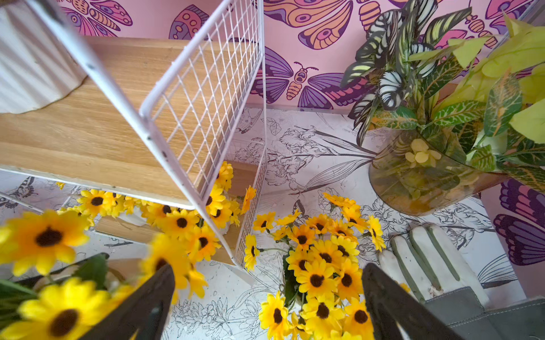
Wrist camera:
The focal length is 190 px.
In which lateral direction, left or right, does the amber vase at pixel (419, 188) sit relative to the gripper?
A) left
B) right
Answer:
B)
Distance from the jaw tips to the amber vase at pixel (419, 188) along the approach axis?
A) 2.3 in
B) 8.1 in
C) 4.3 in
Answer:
B)
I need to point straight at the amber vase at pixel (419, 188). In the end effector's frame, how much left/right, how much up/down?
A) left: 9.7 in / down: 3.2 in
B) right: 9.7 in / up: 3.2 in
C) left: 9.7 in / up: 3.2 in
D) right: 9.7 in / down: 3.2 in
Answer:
D)
